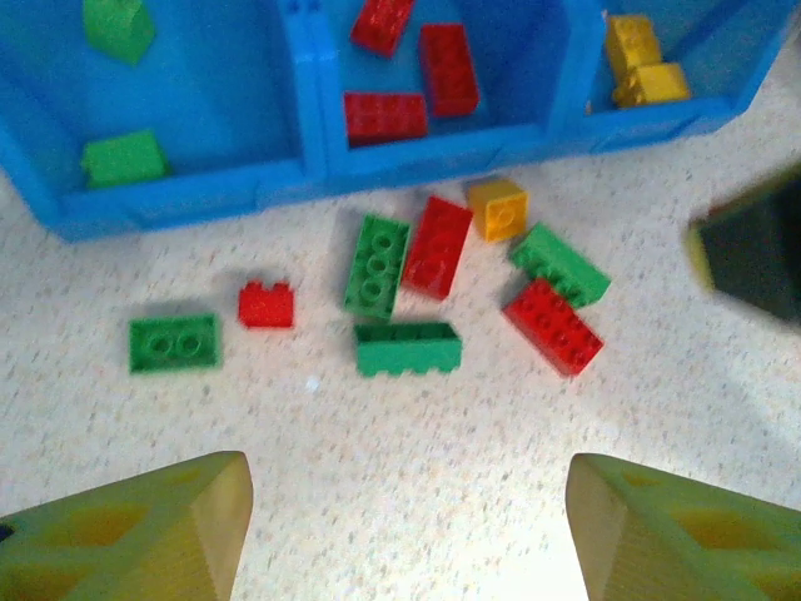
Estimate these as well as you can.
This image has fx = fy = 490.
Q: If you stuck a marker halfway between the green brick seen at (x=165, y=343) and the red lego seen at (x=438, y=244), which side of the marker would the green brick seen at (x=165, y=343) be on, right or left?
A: left
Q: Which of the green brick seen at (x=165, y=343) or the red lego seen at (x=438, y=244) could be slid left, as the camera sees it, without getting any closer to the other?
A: the green brick
